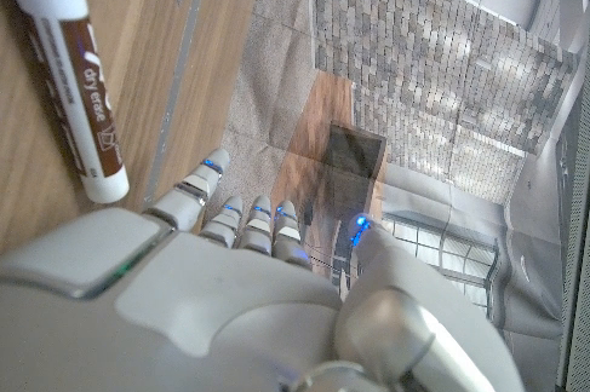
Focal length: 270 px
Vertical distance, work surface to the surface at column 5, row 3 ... 0.0 cm
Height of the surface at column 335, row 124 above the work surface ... 20.2 cm
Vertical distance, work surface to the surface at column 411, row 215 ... 40.3 cm
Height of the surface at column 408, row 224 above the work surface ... 40.1 cm
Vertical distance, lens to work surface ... 8.6 cm
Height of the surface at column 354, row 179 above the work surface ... 26.2 cm
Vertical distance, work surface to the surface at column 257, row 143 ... 5.8 cm
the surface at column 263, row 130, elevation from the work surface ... 6.4 cm
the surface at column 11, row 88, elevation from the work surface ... 0.0 cm
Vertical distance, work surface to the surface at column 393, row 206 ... 35.9 cm
